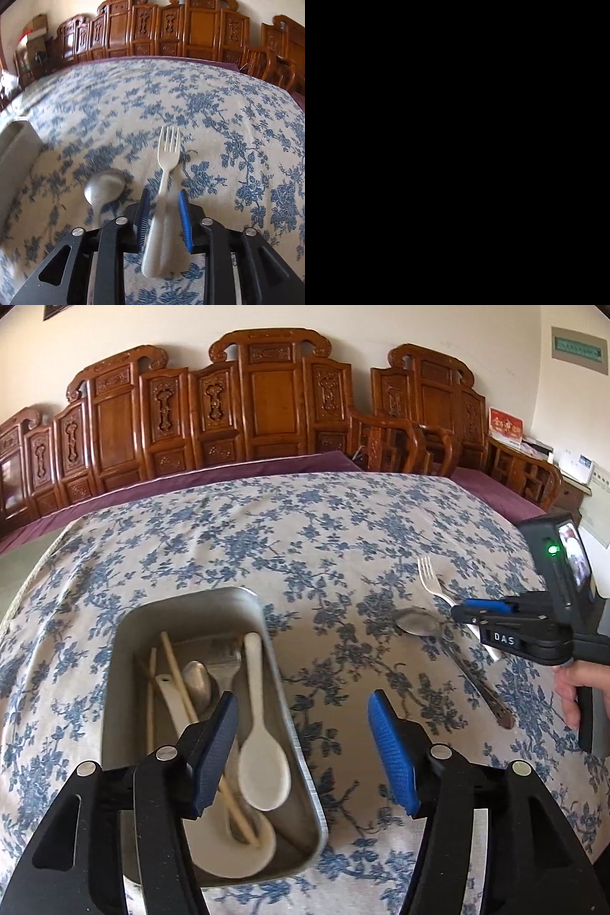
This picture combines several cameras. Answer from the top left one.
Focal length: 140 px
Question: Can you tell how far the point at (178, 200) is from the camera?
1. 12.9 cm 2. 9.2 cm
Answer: 1

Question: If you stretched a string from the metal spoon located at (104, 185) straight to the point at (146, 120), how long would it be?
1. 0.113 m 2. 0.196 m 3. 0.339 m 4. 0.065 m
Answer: 1

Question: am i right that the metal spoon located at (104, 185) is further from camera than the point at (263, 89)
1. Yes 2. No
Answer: 2

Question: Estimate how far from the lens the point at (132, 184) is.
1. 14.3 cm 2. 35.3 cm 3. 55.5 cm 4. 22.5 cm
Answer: 1

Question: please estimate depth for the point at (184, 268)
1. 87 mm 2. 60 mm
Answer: 1

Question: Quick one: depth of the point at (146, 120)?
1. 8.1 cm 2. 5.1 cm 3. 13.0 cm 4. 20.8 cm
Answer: 4

